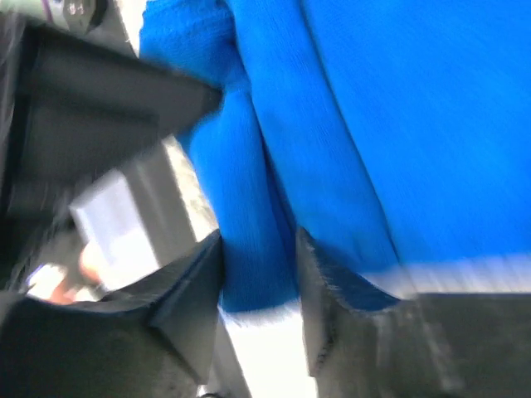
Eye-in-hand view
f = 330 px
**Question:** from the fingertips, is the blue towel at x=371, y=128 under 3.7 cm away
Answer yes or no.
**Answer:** No.

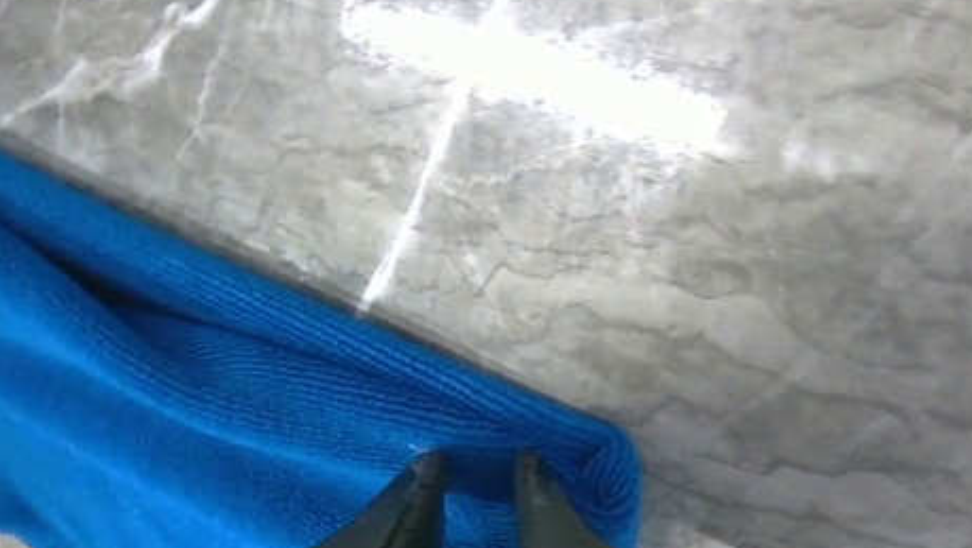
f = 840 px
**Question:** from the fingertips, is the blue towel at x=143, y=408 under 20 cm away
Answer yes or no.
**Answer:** Yes.

